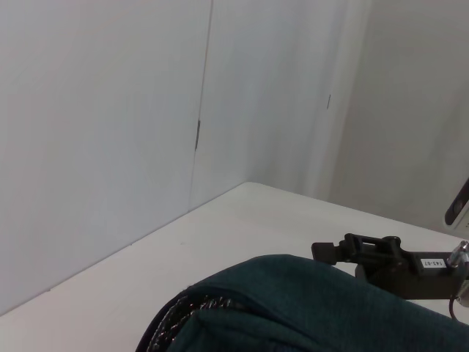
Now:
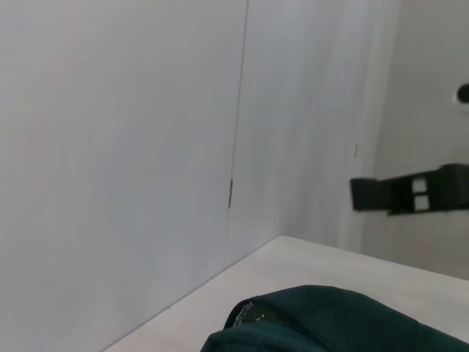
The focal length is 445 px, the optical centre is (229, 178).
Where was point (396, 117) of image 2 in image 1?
[370, 71]
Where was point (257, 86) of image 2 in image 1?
[228, 24]
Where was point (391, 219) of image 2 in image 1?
[359, 173]
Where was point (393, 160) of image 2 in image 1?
[365, 114]
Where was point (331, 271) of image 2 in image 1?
[294, 216]
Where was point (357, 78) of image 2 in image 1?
[334, 27]
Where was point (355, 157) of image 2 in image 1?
[327, 109]
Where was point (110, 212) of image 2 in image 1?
[68, 144]
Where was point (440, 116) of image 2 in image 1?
[413, 72]
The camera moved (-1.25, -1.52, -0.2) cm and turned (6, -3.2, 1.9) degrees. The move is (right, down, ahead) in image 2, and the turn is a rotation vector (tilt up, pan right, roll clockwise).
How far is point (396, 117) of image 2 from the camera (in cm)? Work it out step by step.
Same point in image 1: (370, 71)
Lens distortion: small
Corrected for the turn = (370, 71) rotated by (-6, 3.2, -1.9) degrees = (392, 113)
Parallax in x = 392 − 396 = -4 px, too small to triangulate
Depth by eye ≈ 154.4 cm
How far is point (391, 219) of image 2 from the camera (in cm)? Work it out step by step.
Same point in image 1: (359, 173)
Lens distortion: small
Corrected for the turn = (359, 173) rotated by (-6, 3.2, -1.9) degrees = (388, 215)
Parallax in y = 215 − 219 = -4 px, too small to triangulate
Depth by eye ≈ 159.8 cm
